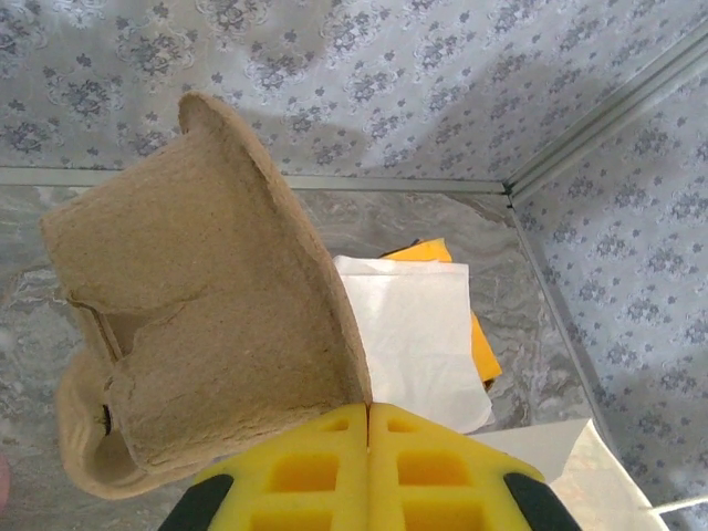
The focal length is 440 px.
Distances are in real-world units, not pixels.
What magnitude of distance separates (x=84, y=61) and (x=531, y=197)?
0.756 m

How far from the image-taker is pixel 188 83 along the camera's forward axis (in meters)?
0.437

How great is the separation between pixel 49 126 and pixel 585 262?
80.7 cm

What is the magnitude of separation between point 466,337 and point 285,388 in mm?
490

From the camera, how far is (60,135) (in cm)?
45.1

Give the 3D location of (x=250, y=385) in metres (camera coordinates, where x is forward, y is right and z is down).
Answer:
(0.096, -0.024, 0.026)

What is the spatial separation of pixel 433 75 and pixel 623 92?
0.348m

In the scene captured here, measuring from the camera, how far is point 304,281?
0.301 ft

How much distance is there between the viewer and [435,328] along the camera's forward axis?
21.60 inches

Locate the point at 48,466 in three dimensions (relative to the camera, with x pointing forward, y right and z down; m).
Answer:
(0.370, -0.269, 0.173)

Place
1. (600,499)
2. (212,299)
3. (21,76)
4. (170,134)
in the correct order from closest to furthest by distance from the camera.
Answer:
(212,299), (600,499), (21,76), (170,134)

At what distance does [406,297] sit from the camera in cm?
54.8

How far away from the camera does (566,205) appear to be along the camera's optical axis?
0.796 m

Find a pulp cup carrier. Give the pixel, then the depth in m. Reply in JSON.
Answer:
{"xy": [221, 332], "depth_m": 0.097}

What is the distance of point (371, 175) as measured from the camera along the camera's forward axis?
2.306ft

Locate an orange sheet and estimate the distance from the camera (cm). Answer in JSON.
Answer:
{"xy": [437, 252], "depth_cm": 57.2}

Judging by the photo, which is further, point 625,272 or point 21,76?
point 625,272

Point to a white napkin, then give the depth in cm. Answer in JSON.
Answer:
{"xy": [409, 332], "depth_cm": 53.8}

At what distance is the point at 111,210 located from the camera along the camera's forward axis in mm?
101

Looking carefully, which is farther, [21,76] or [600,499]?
[21,76]
